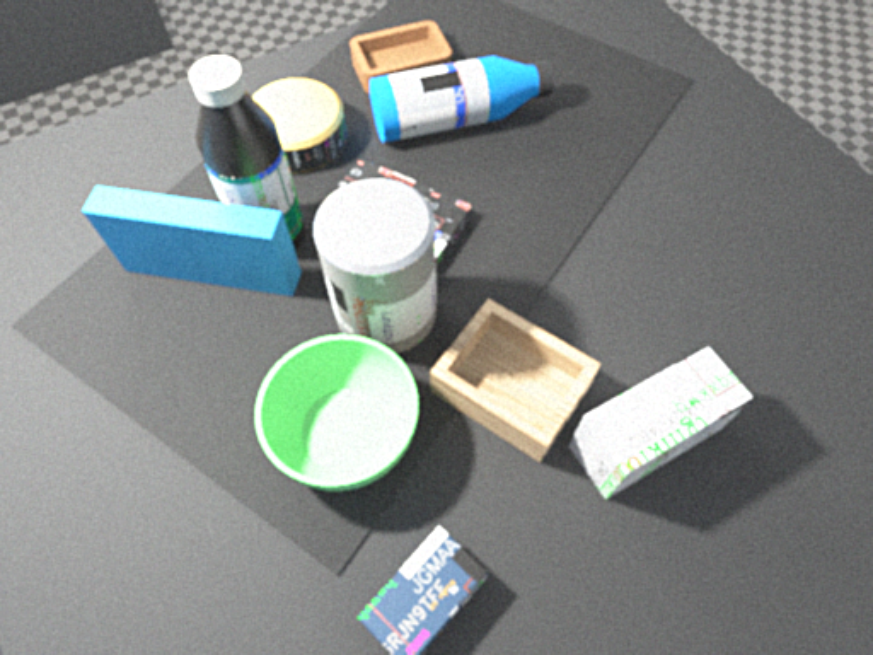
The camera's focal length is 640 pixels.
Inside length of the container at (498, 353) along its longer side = 7.4 centimeters
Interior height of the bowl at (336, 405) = 3.9 centimeters
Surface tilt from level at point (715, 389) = 0 degrees
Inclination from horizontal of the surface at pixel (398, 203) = 0 degrees
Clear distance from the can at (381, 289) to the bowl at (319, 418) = 0.9 centimeters
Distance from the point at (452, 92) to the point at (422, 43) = 12.7 centimeters
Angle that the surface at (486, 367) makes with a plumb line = 90 degrees
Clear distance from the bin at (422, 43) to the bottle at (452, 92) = 2.6 centimeters
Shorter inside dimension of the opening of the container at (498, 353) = 5.6 centimeters
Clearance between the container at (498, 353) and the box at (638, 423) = 1.0 centimeters
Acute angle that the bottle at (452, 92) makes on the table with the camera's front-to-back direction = 75 degrees
